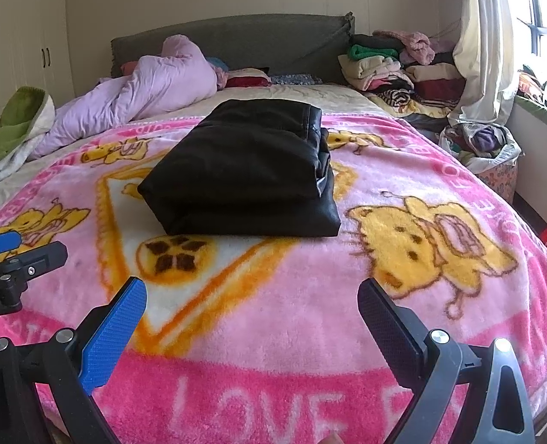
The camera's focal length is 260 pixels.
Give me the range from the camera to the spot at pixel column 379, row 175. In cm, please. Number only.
41.9
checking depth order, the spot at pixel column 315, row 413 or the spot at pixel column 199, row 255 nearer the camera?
spot at pixel column 315, row 413
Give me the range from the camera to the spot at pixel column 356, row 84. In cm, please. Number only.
153.3
